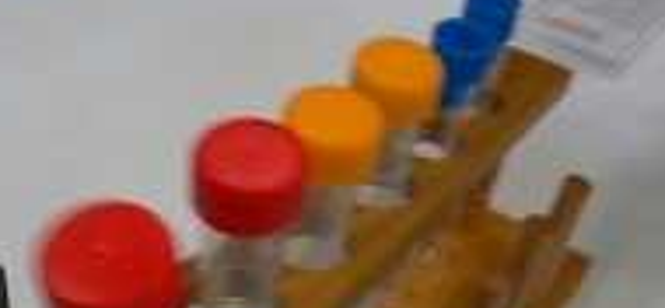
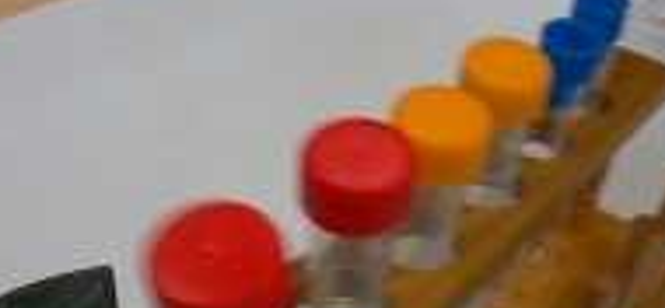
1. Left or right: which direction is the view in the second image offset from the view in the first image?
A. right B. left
B. left
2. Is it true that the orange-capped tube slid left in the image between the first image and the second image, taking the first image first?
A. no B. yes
A. no
